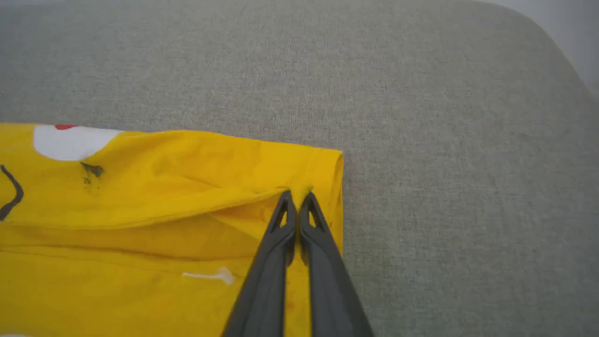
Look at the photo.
<question>How far is the garment located at [164, 187] from me, looking through this camera in inches? Just the number.</question>
<answer>5.4</answer>
<question>Is the point at [208, 248] or is the point at [191, 76] the farther one from the camera?</question>
<answer>point at [191, 76]</answer>
<question>Please tell me the depth of the point at [383, 178] as seen from the camera. (in inches) Just the number.</question>
<answer>6.0</answer>
<question>Which of these two is further from the camera: the point at [408, 237], the point at [245, 94]?</question>
<answer>point at [245, 94]</answer>
<question>If I'm looking through this camera, how far away is the point at [450, 81] in inches? Just the number.</question>
<answer>7.7</answer>
<question>The garment located at [164, 187] is how far from the point at [383, 178] in inches? Just the number.</question>
<answer>5.4</answer>
<question>Estimate how far from the lens the point at [208, 59] is. (in inches) Just the number.</question>
<answer>8.2</answer>
